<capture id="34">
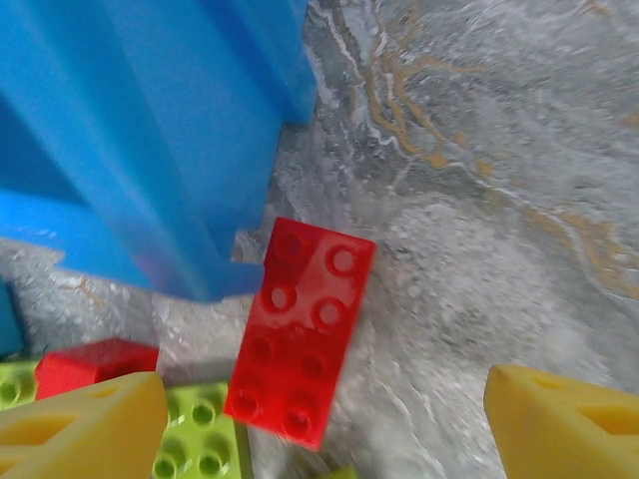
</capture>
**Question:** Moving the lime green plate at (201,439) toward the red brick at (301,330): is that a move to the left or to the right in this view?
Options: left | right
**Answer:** right

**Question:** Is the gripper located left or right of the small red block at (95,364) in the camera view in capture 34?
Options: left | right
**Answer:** right

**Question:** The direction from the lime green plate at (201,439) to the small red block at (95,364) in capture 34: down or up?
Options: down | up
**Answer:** up

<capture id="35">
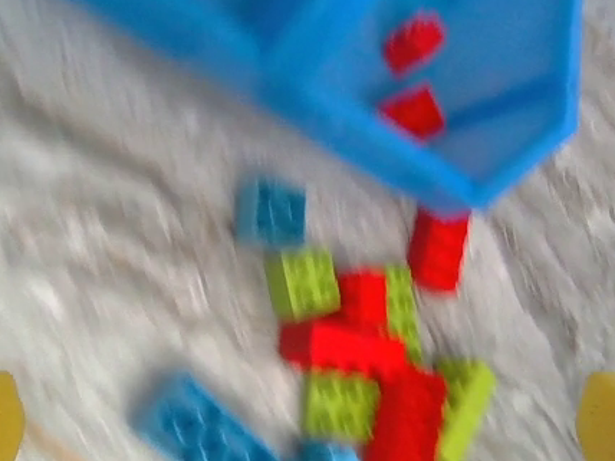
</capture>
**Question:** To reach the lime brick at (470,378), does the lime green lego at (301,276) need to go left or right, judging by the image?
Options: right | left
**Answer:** right

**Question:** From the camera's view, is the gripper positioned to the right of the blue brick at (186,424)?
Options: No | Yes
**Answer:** Yes

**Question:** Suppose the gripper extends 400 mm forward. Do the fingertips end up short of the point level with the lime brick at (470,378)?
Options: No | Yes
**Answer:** No

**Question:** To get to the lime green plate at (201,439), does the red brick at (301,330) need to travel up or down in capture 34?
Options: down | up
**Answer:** down

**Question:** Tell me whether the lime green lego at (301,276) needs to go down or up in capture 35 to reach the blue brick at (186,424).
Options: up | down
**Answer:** down

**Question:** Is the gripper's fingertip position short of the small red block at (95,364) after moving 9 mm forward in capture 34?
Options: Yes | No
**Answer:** Yes

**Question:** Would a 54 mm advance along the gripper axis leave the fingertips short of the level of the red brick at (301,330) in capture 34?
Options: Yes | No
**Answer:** No

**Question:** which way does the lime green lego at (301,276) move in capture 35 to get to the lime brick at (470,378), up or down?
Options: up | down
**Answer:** down

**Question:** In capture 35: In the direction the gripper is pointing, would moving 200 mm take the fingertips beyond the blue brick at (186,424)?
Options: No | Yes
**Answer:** Yes

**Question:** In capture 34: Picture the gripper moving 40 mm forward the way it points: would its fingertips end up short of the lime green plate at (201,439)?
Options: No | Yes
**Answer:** No

